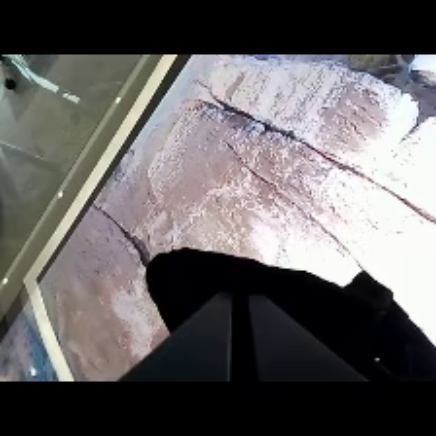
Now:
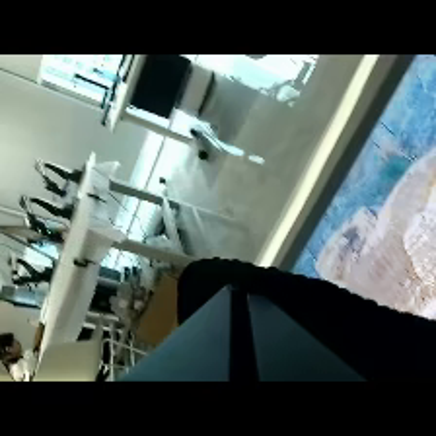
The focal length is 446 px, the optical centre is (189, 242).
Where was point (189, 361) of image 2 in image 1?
on the gripper
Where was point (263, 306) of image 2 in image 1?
on the gripper
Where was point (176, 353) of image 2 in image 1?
on the gripper
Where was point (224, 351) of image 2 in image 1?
on the gripper
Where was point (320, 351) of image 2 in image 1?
on the gripper
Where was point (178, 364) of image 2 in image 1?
on the gripper
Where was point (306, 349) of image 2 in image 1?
on the gripper
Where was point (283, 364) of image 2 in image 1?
on the gripper
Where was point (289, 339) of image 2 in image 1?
on the gripper
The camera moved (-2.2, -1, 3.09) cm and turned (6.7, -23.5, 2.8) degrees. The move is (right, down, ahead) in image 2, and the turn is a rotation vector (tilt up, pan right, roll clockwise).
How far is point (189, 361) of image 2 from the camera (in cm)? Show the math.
Same point in image 1: it moves with the camera, so can't triangulate
Depth by eye ≈ 10.9 cm
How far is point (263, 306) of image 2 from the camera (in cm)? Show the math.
Same point in image 1: it moves with the camera, so can't triangulate
Depth by eye ≈ 14.7 cm
